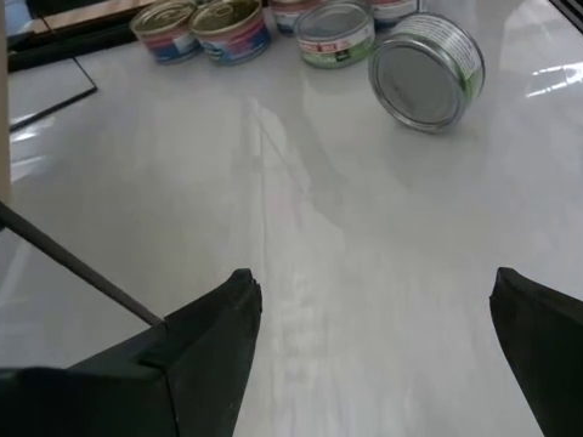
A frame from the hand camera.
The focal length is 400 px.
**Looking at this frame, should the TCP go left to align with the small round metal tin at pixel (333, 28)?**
Yes.

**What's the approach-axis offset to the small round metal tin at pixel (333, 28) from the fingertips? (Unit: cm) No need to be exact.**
Approx. 35 centimeters.

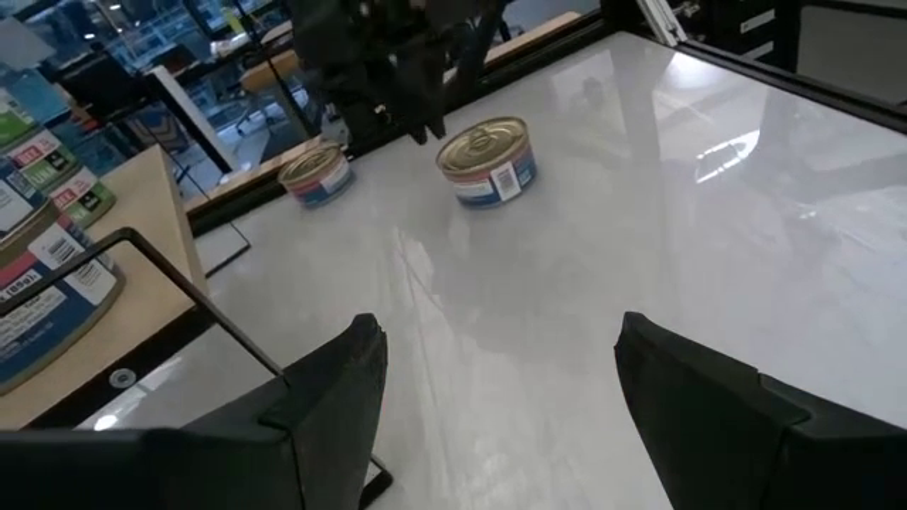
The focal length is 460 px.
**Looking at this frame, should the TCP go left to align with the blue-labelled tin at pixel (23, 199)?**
Yes.

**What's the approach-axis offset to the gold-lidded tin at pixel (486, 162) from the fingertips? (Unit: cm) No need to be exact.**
Approx. 29 centimeters.

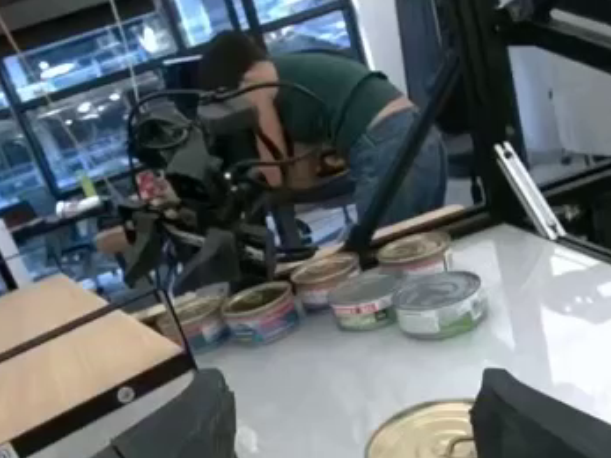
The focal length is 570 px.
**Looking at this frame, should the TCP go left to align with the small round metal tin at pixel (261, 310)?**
Yes.

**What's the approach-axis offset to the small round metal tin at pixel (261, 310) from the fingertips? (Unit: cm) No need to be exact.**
Approx. 41 centimeters.

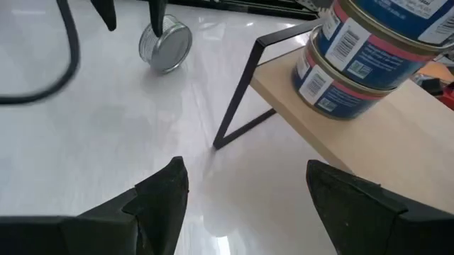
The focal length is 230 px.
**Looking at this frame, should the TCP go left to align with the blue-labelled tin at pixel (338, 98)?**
No.

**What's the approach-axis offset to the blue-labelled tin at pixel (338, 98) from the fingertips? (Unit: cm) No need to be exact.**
Approx. 9 centimeters.

